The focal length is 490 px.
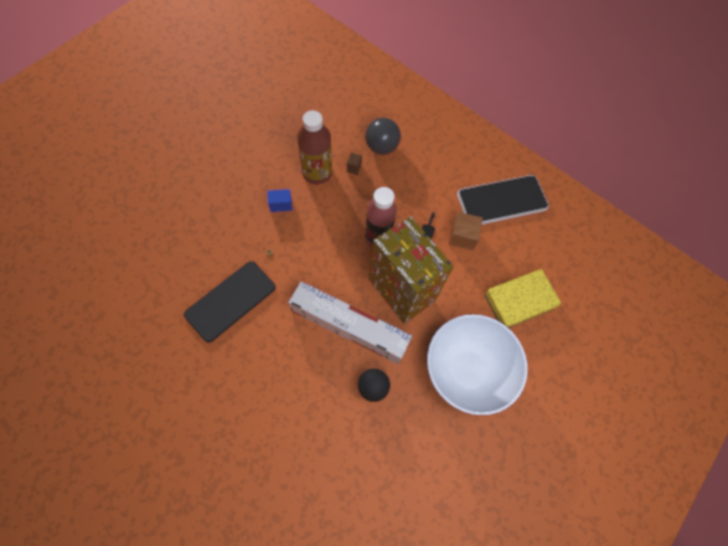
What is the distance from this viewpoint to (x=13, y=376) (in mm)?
747

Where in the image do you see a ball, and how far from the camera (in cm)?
(382, 135), 86.9 cm

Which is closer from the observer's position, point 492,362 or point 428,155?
point 492,362

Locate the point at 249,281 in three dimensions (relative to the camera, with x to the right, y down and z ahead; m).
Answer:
(-0.187, 0.013, 0.811)

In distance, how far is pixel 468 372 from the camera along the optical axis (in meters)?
0.771

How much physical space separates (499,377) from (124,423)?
0.565m

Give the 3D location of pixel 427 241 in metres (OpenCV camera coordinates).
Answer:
(0.089, -0.044, 0.691)

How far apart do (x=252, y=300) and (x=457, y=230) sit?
35.6 centimetres

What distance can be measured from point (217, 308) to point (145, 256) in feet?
0.527

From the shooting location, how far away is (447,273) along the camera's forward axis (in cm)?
68.9

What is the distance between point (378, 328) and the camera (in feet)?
2.463

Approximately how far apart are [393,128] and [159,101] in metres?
0.459

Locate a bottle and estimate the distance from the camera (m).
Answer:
(380, 215), 0.755 m

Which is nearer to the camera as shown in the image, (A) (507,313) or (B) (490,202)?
(A) (507,313)

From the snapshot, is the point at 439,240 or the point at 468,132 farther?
the point at 468,132

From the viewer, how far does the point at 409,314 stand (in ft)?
2.499

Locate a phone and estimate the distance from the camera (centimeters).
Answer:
[504,199], 89.0 centimeters

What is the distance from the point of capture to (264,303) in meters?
0.806

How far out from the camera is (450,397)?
73.6 centimetres

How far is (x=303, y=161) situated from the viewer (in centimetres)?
84.5
